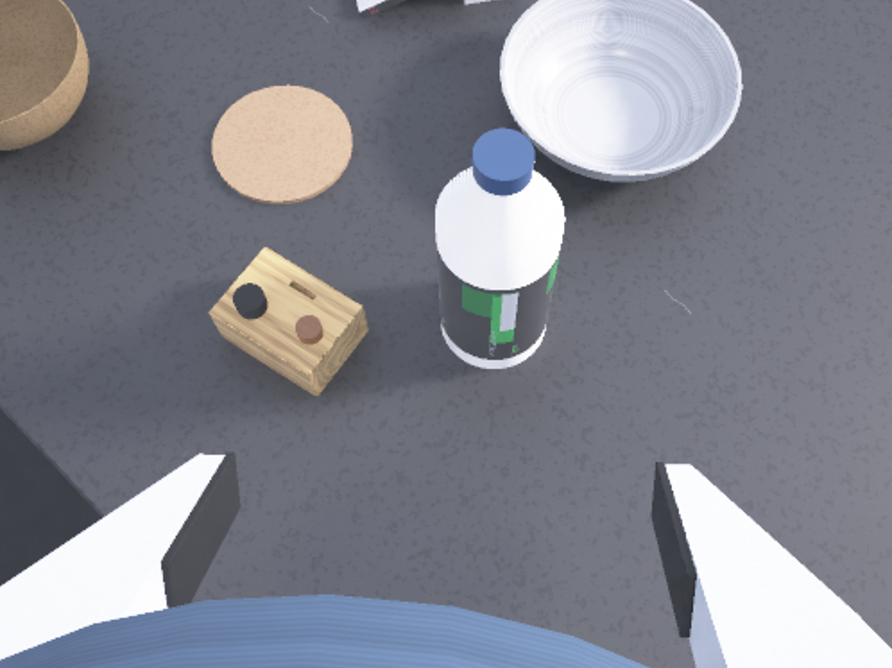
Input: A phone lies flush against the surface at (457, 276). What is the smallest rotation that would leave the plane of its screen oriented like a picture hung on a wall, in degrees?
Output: roughly 0 degrees
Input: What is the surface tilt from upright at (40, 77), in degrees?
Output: roughly 89 degrees
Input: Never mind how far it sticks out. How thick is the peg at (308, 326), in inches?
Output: roughly 0.6 in
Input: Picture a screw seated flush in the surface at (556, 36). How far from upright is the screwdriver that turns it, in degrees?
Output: roughly 52 degrees
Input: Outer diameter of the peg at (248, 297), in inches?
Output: roughly 0.7 in
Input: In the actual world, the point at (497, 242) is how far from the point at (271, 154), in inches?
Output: roughly 10.1 in
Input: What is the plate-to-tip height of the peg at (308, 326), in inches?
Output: roughly 0.3 in
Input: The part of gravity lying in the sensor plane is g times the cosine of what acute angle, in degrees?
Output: roughly 65 degrees
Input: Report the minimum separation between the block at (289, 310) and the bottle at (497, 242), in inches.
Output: roughly 1.9 in
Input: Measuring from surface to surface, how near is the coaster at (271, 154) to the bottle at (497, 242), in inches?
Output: roughly 4.6 in
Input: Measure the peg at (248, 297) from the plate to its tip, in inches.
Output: roughly 0.5 in
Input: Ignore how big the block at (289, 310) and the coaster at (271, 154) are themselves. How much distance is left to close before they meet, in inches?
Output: roughly 2.1 in
